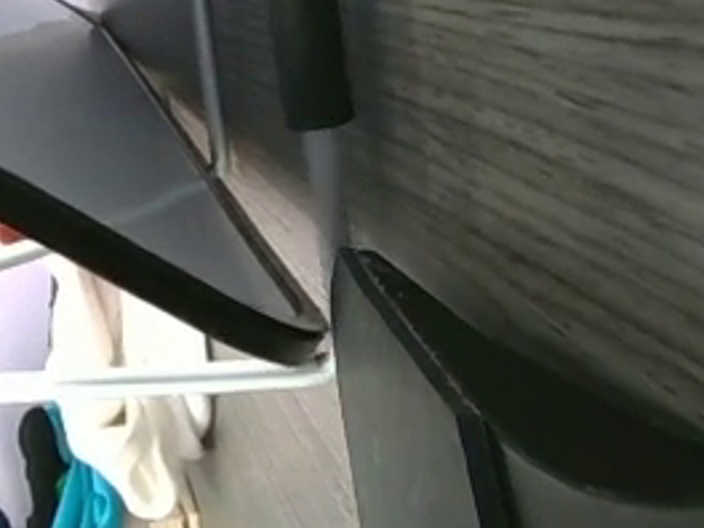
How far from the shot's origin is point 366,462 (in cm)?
12.8

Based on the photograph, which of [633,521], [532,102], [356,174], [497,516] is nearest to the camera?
[633,521]

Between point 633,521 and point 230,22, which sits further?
point 230,22

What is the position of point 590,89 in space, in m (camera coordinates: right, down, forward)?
(0.020, -0.015, 0.094)

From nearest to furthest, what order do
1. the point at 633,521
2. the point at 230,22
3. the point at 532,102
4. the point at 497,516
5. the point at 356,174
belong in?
the point at 633,521, the point at 497,516, the point at 532,102, the point at 356,174, the point at 230,22

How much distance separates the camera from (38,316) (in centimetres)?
69.2

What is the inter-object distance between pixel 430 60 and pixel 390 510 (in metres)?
0.051

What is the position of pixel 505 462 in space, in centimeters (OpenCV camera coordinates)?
(1.0, 1.4, 7.9)

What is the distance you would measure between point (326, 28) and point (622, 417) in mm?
79

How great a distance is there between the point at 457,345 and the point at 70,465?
1.676ft

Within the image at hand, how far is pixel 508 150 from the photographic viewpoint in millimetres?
112

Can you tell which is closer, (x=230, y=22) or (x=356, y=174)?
(x=356, y=174)

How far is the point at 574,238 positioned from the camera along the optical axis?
102 millimetres

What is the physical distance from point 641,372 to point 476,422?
0.058 ft

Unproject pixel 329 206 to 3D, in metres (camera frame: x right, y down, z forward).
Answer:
(-0.004, -0.009, 0.169)

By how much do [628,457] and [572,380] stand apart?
1.23 inches

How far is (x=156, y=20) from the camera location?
30.6 cm

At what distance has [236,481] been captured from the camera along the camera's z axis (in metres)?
0.370

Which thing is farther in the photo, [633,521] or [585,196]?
[585,196]

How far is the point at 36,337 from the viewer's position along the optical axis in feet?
2.285

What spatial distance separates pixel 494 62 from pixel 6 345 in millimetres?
636

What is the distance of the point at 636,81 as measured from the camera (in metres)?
0.087

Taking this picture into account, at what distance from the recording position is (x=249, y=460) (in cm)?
32.7
